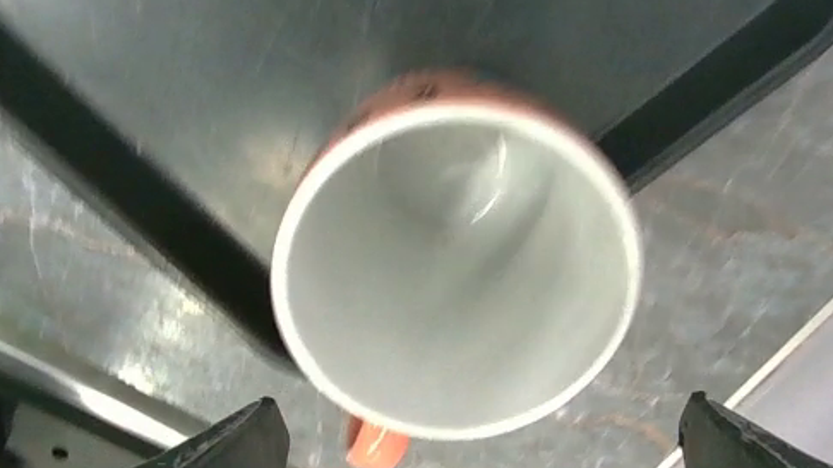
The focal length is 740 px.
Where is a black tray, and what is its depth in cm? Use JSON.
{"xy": [173, 45], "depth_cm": 22.8}
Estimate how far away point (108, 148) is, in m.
0.23
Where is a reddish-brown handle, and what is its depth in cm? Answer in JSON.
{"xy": [364, 453], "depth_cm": 21.3}
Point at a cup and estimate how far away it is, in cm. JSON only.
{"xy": [455, 252], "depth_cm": 26.4}
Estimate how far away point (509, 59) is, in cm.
24.1
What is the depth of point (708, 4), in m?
0.24
